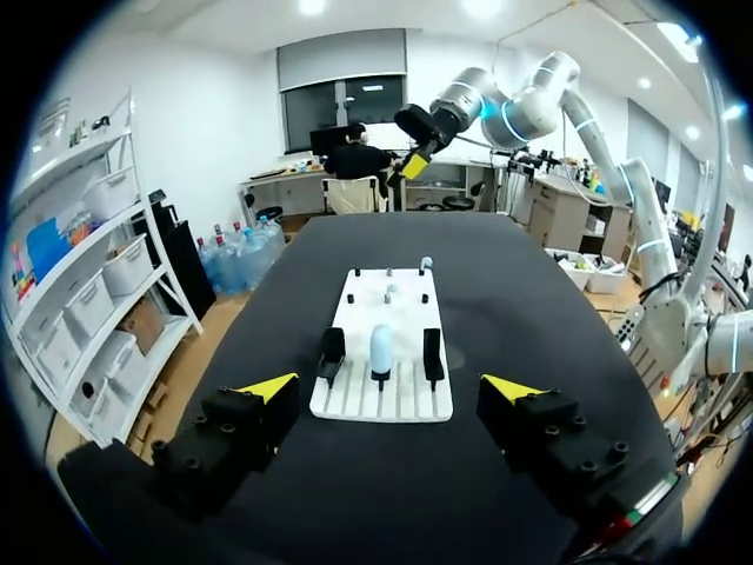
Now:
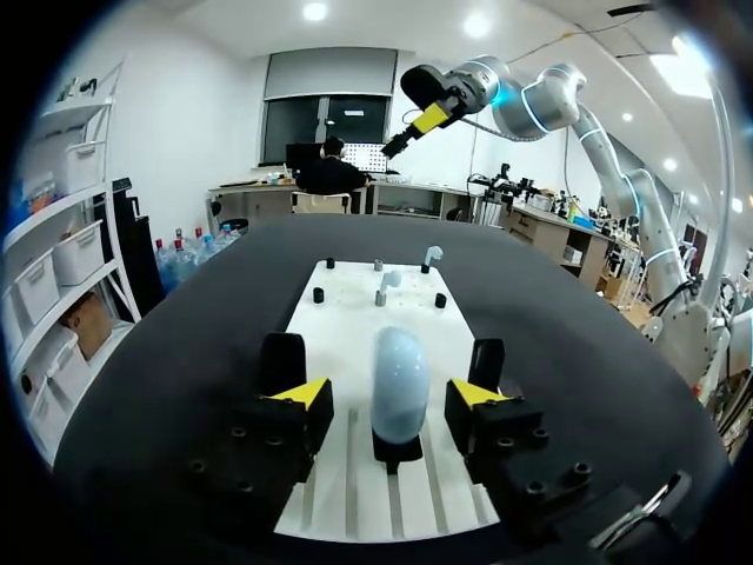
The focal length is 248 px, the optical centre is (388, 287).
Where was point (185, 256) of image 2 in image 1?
[227, 249]
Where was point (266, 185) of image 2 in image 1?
[295, 173]
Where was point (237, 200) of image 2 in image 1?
[268, 189]
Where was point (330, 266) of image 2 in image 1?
[357, 274]
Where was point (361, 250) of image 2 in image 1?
[380, 255]
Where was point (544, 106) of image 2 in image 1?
[520, 122]
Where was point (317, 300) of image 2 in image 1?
[349, 302]
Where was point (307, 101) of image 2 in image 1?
[323, 86]
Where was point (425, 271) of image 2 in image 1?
[421, 274]
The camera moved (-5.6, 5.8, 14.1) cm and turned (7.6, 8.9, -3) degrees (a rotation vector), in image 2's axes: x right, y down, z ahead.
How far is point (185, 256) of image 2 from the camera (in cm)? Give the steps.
Same point in image 1: (227, 249)
Lens distortion: too large to triangulate
Estimated depth ~ 121.3 cm
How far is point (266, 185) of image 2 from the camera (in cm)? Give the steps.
Same point in image 1: (295, 173)
Lens distortion: too large to triangulate
Estimated depth ~ 195.3 cm
